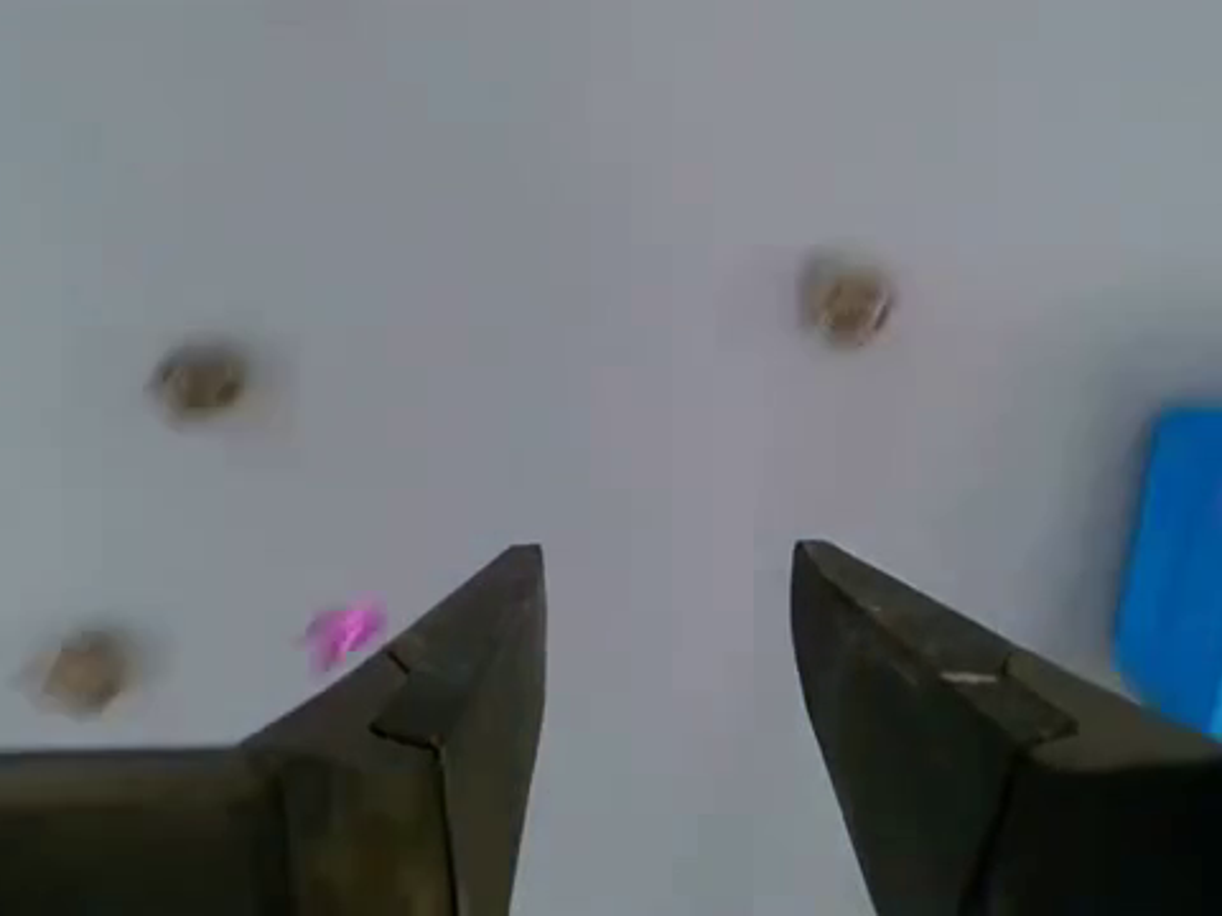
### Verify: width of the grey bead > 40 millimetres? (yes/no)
no

